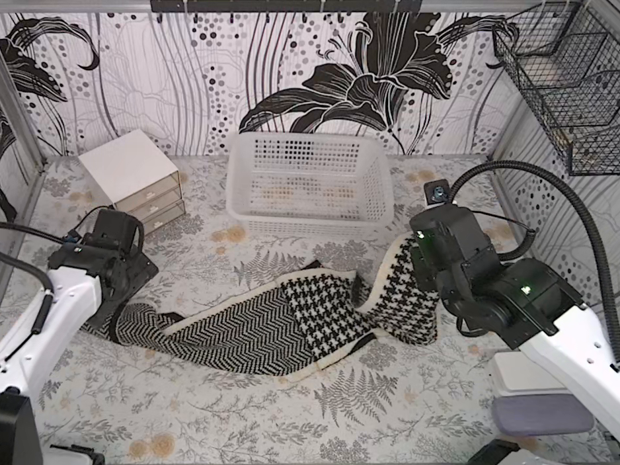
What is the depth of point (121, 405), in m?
0.85
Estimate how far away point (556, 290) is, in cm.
48.0
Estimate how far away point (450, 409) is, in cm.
84.2
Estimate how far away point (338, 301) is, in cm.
94.9
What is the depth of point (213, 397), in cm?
86.3
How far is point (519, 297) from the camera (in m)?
0.47
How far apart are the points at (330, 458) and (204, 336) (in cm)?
30.0
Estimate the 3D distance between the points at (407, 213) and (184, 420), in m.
0.66
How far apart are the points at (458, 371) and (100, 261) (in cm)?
68.1
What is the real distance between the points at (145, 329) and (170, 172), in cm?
32.5
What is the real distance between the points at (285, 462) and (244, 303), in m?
0.29
